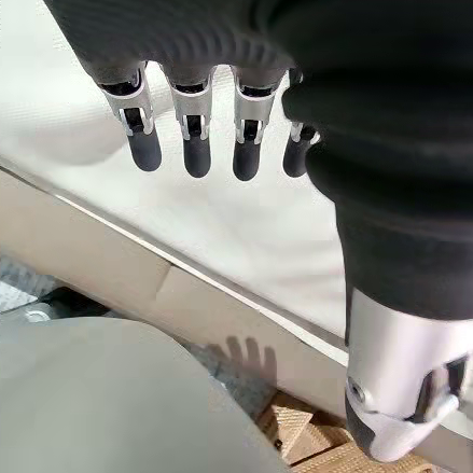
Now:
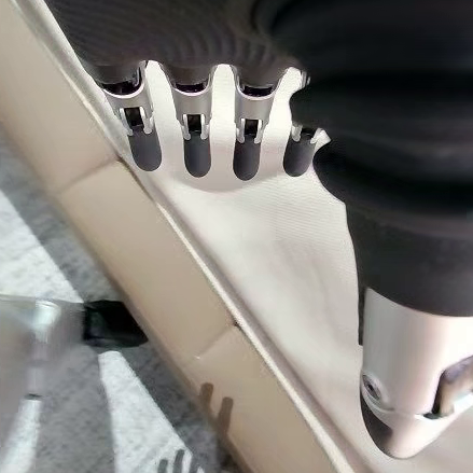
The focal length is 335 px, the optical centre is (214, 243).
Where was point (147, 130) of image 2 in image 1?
on the gripper
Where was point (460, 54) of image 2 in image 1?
on the gripper
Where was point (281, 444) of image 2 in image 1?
out of view
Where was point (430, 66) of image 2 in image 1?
on the gripper
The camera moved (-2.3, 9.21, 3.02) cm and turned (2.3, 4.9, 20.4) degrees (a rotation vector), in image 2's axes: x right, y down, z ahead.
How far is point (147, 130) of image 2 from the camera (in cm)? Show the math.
In image 1: it moves with the camera, so can't triangulate
Depth by eye ≈ 14.8 cm
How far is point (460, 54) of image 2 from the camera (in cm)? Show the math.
In image 1: it moves with the camera, so can't triangulate
Depth by eye ≈ 4.3 cm
